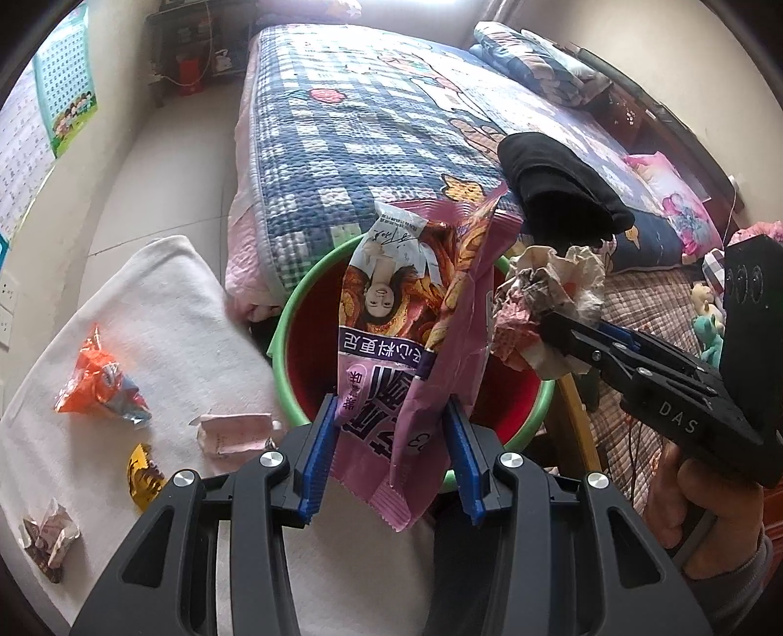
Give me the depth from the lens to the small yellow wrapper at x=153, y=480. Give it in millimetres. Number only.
184
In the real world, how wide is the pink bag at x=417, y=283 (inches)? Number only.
2.3
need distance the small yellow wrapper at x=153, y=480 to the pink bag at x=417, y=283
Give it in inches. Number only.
11.2
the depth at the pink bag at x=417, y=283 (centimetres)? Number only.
11.3
